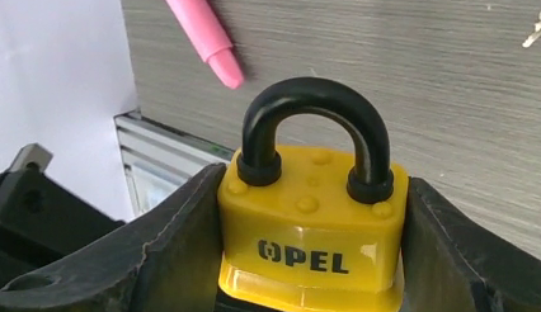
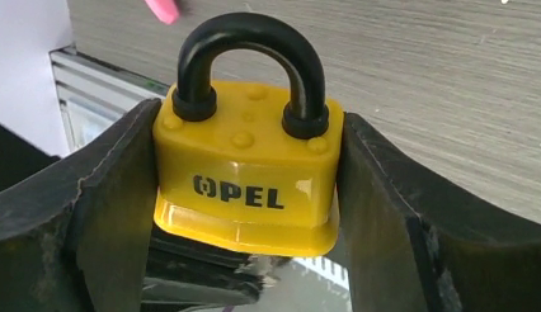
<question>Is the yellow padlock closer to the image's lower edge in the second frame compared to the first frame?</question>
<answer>no</answer>
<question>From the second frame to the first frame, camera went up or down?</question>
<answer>up</answer>
